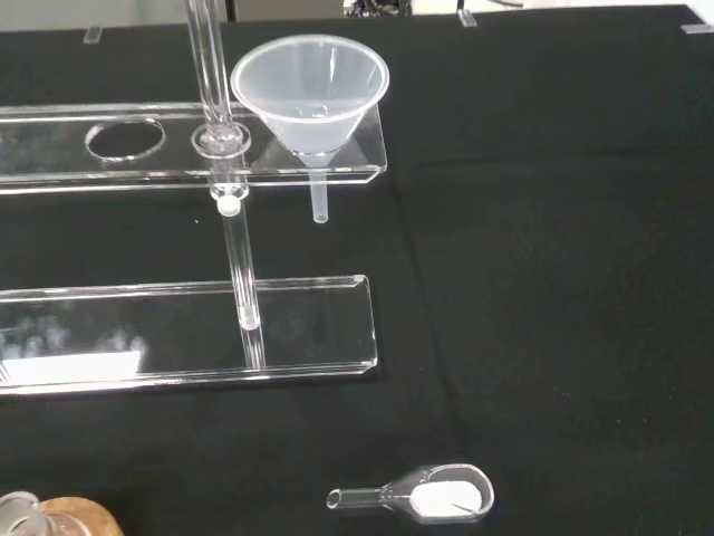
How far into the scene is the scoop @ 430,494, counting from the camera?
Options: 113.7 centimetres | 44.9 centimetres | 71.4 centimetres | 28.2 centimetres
44.9 centimetres
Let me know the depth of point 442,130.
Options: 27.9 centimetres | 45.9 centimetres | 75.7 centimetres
75.7 centimetres
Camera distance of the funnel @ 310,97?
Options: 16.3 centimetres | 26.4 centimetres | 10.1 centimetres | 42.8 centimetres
42.8 centimetres
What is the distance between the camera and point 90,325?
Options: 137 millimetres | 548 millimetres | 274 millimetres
548 millimetres
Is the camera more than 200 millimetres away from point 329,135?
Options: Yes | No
Yes
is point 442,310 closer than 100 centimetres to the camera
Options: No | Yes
Yes
